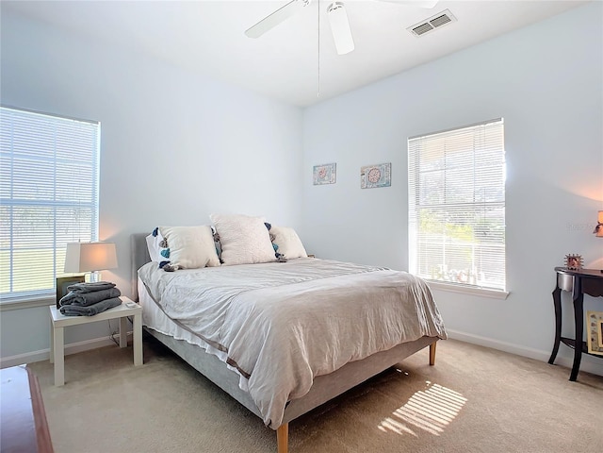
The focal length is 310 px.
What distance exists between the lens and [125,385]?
214 centimetres

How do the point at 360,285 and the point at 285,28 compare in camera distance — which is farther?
the point at 285,28

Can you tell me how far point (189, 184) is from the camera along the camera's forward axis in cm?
347

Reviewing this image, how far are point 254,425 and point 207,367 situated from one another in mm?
437

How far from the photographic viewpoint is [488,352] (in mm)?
2766

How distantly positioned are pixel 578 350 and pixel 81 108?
439 cm

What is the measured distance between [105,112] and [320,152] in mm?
2569

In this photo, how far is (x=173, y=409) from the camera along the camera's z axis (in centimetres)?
187

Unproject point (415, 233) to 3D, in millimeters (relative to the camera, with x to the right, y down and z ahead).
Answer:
(1249, 78, 3451)

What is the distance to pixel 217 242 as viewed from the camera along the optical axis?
122 inches

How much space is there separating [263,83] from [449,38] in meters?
2.04

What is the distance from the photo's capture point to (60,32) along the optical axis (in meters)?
2.69

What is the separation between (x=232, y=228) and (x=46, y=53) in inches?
83.4

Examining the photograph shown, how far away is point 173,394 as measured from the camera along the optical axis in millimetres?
2025

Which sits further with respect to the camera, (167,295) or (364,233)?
(364,233)

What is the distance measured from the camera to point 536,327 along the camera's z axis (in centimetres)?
265

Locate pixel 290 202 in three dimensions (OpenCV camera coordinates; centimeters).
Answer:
(-16, -34, 450)

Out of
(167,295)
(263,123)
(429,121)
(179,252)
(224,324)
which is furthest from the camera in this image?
(263,123)

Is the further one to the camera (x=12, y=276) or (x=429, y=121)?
(x=429, y=121)

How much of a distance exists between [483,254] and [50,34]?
4277mm

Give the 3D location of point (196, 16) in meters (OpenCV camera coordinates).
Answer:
(-0.84, -1.68, 2.51)

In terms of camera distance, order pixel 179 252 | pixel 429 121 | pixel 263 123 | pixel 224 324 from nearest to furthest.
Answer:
pixel 224 324 → pixel 179 252 → pixel 429 121 → pixel 263 123

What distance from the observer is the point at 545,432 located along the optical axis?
1678 mm
